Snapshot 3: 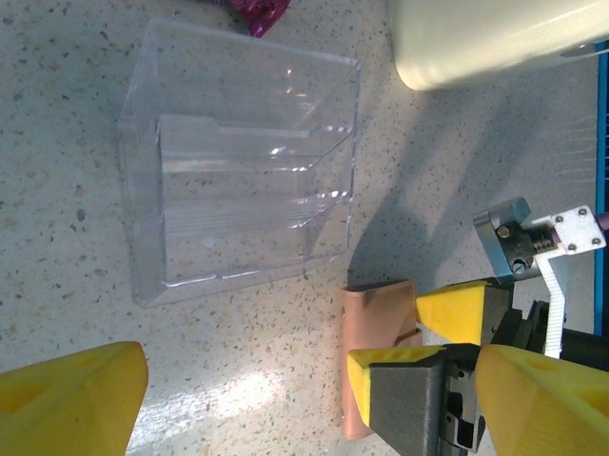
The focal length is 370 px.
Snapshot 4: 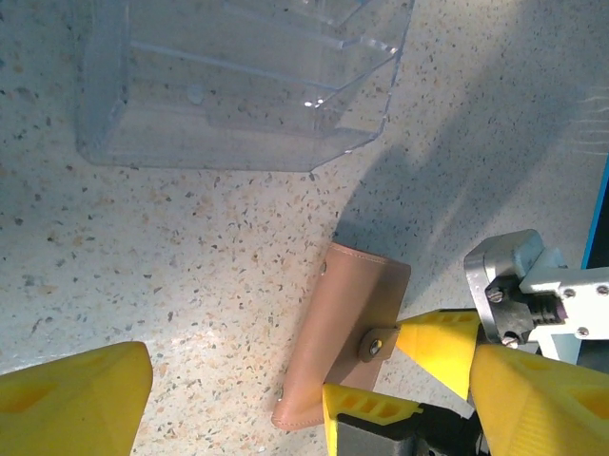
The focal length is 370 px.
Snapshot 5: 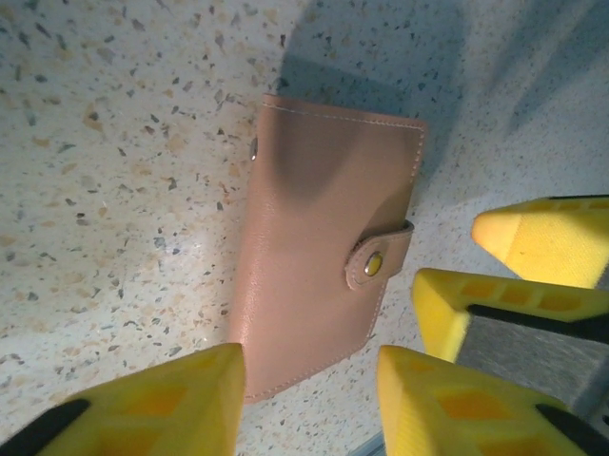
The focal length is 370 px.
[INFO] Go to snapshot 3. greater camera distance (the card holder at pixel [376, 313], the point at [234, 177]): card holder at pixel [376, 313]
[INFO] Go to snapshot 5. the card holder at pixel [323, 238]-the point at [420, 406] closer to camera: point at [420, 406]
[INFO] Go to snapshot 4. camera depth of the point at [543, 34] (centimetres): 33.8
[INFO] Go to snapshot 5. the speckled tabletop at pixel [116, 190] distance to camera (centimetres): 9.5
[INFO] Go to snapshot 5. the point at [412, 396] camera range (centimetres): 6.4
